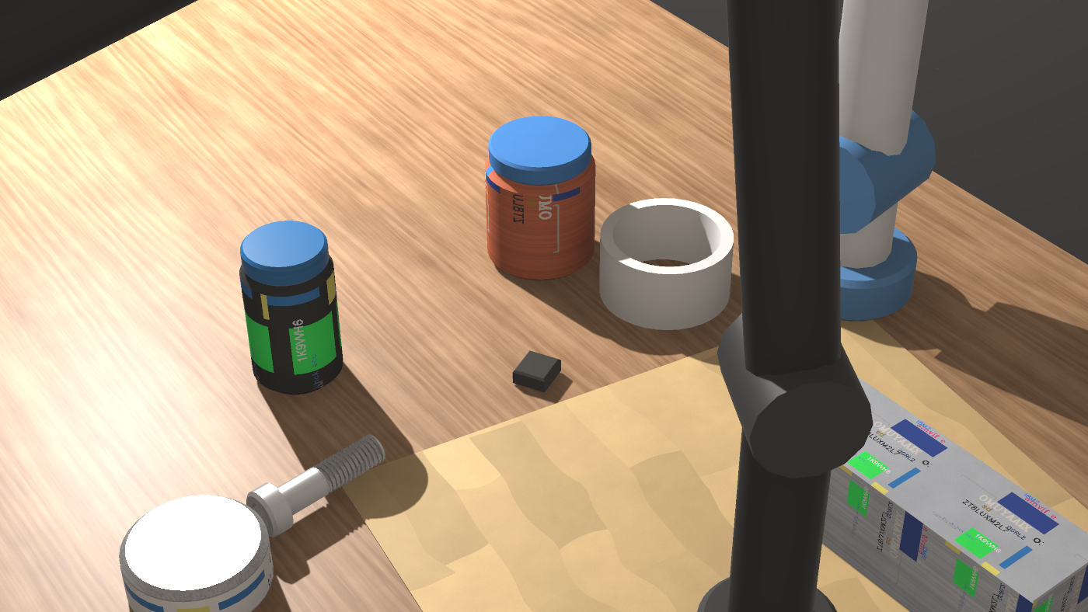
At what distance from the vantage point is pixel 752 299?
79.3 cm

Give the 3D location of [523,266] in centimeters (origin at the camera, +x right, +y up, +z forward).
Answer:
(-1.5, 2.8, 123.9)

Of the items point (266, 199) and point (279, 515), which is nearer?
point (279, 515)

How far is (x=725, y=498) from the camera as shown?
1068 mm

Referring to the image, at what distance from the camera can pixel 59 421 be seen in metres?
1.132

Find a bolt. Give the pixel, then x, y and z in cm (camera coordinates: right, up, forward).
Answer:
[313,484], at (-13.9, -10.8, 104.8)

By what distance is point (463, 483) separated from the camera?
1081mm

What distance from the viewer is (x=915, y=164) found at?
1165 millimetres

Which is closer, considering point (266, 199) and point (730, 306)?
point (730, 306)

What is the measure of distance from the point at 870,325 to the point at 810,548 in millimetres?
351

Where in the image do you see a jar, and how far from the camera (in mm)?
[540,198], 1201 mm

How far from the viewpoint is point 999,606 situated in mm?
926

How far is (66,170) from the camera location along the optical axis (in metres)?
1.374

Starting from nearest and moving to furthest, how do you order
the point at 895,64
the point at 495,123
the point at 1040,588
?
the point at 1040,588 → the point at 895,64 → the point at 495,123

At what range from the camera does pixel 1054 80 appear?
1.353 meters

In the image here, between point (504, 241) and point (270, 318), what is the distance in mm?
202

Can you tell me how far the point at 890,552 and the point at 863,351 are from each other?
0.743 ft

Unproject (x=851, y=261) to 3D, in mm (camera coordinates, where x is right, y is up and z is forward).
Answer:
(212, 31, 1198)

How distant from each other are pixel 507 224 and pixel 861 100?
0.263m
